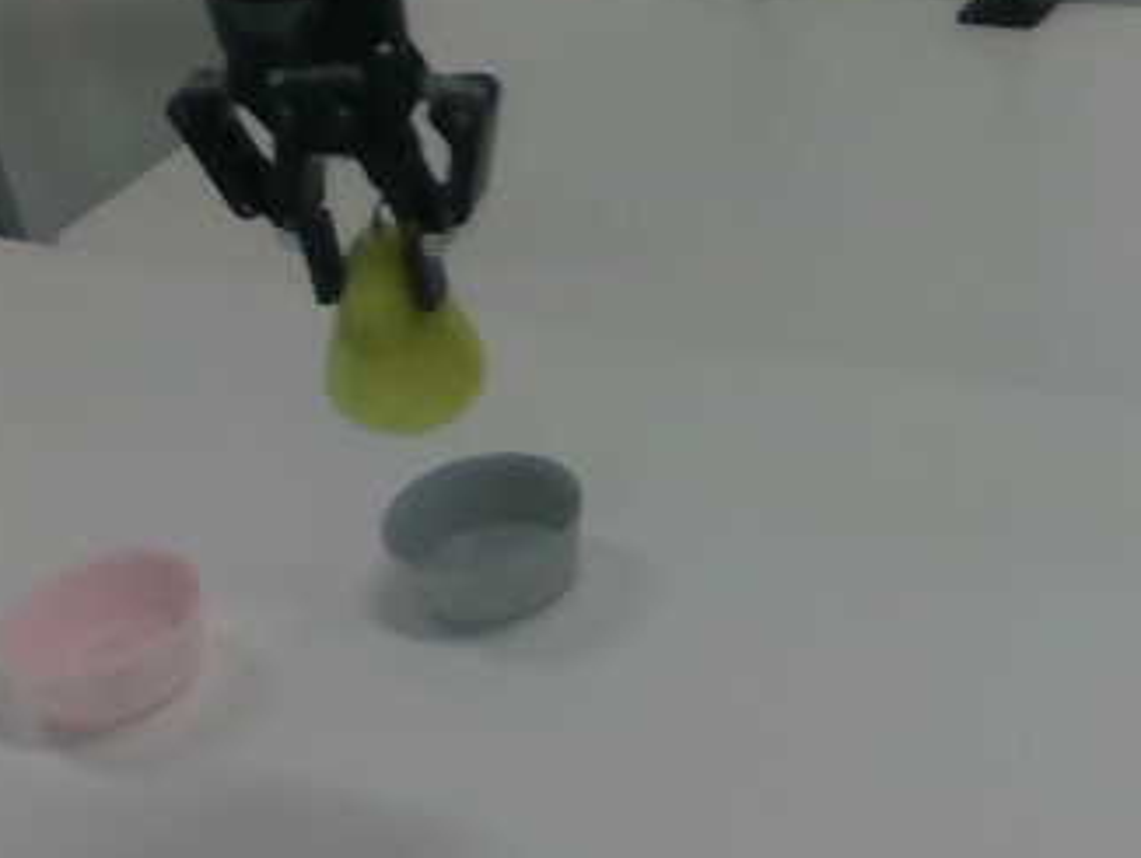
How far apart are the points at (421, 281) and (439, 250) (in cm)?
1.6
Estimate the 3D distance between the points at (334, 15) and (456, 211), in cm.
10.0
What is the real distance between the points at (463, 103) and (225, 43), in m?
0.09
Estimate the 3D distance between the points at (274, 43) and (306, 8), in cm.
2.0
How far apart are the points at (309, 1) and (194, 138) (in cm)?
10.7
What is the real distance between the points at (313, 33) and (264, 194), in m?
0.11
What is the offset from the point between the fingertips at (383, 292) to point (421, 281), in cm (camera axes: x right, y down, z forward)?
2.0, -0.3, -2.3
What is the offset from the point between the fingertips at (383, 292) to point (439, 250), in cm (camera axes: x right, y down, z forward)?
2.8, -1.5, -2.9
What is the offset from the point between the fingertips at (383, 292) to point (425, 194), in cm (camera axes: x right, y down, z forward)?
2.3, -3.8, -3.9
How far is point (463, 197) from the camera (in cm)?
86.4
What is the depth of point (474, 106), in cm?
83.9
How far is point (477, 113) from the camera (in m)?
0.84
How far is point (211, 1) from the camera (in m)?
0.82
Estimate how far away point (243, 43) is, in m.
0.81
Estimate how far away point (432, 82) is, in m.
0.84
